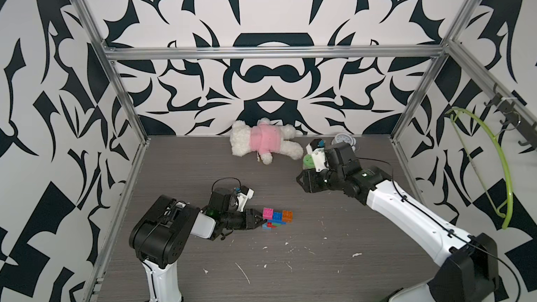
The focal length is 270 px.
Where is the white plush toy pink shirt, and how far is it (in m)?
(265, 138), 1.098 m
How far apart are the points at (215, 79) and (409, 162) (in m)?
0.919
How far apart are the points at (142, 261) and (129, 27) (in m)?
0.768
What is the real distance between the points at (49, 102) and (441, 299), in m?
1.010
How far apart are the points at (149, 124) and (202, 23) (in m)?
0.542
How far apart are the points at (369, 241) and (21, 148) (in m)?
1.032
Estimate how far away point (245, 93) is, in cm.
110.5
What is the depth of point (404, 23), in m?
0.889
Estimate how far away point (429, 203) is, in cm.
105.9
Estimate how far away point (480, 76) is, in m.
0.776
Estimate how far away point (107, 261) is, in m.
0.889
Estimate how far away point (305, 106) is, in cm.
115.8
